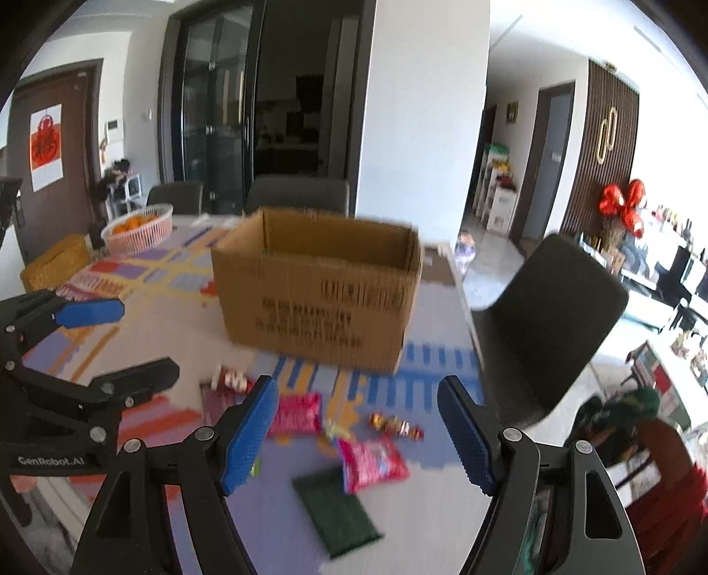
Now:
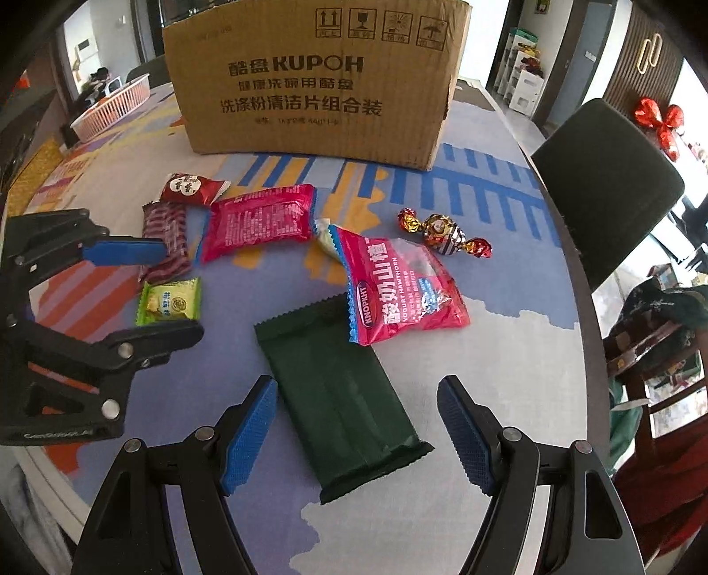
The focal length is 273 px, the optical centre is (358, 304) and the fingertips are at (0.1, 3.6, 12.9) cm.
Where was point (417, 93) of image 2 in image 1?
[384, 335]
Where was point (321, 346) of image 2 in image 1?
[329, 492]
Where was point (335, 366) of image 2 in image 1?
[337, 502]
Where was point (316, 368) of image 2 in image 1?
[327, 502]
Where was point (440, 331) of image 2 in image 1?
[392, 483]
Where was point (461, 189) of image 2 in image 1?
[414, 386]
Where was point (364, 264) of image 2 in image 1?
[350, 454]
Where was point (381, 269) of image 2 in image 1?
[358, 457]
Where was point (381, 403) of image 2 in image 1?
[360, 519]
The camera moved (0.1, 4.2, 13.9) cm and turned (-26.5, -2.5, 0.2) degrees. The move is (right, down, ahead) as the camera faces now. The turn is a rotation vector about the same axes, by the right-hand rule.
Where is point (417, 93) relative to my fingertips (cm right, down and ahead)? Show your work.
Same point in image 1: (384, 335)
Lens distortion: too large to triangulate
Estimated depth ≈ 14.2 cm
Right of the camera ≈ 4.0 cm
Down from the camera ≈ -14.4 cm
From the fingertips = (right, down, depth) - fingertips = (4.0, -14.4, 14.2) - (0.1, 3.6, 12.9) = (3.9, -18.0, 1.3) cm
Is that point where the fingertips would close? no
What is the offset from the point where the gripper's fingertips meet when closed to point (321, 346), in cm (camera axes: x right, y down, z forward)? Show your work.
Same point in image 1: (329, 492)
Lens distortion: too large to triangulate
Estimated depth ≈ 12.6 cm
Right of the camera = (x - centre x) * depth / focal length = (321 - 358) * 12.6 / 273 = -1.7 cm
Down from the camera = (y - centre y) * depth / focal length = (346 - 304) * 12.6 / 273 = 1.9 cm
From the fingertips = (right, down, depth) - fingertips = (-1.7, 1.9, 12.6) - (0.1, 3.6, 12.9) = (-1.8, -1.7, -0.3) cm
Is that point where the fingertips would close? maybe
